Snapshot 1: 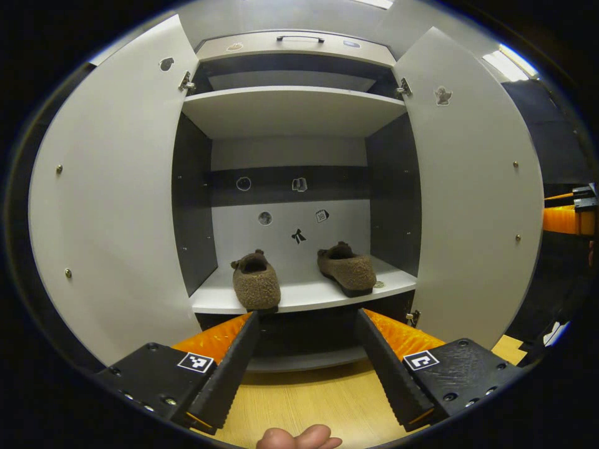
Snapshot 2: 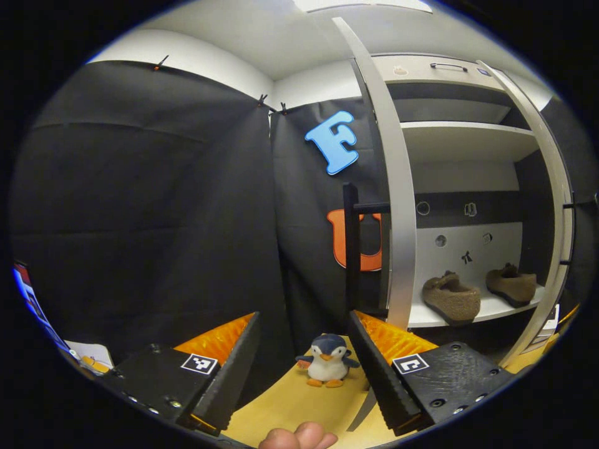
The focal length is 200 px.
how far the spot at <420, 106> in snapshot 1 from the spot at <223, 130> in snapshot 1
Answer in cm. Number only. 47.7
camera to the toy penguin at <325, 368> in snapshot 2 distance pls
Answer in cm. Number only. 31.9
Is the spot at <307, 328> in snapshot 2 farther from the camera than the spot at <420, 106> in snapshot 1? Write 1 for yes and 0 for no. 1
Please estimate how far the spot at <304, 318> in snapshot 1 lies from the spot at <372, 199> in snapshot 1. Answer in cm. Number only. 46.7
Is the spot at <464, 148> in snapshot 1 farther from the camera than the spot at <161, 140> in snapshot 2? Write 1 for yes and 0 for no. 0
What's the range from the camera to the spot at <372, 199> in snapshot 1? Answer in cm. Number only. 56.6
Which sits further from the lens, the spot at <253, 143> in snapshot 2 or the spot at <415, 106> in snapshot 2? spot at <253, 143> in snapshot 2
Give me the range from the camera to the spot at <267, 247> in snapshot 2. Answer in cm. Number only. 73.2
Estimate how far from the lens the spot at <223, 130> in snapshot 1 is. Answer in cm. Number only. 45.5
